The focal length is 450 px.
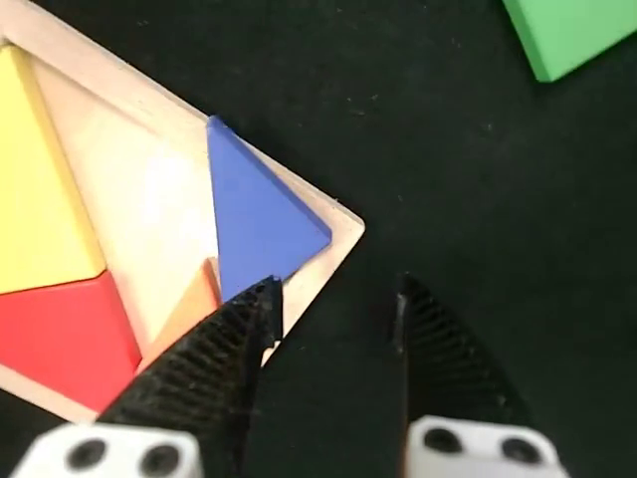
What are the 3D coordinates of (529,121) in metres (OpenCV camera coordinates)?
(0.068, -0.035, 0.142)

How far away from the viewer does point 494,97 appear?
0.140 metres

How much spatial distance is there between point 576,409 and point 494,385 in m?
0.124

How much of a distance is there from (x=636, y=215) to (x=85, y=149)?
0.182m

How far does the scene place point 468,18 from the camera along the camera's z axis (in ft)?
0.433

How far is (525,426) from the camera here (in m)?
0.080

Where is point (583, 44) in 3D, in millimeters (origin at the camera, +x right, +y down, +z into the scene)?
(77, -53, 128)

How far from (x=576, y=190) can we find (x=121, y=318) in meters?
0.161

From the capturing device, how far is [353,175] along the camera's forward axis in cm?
14.7

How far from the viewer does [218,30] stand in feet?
0.432

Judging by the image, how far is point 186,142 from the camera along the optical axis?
0.452ft

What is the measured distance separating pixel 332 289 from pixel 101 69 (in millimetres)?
100

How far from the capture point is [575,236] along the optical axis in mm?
156

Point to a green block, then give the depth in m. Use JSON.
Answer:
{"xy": [571, 36], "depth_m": 0.127}

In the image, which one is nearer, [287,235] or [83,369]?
[287,235]

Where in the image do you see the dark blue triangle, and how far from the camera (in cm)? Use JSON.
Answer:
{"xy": [253, 214], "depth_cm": 13.8}

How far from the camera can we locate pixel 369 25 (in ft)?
0.433

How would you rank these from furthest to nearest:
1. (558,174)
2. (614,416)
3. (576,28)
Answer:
(614,416), (558,174), (576,28)

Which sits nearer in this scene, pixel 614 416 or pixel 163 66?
pixel 163 66
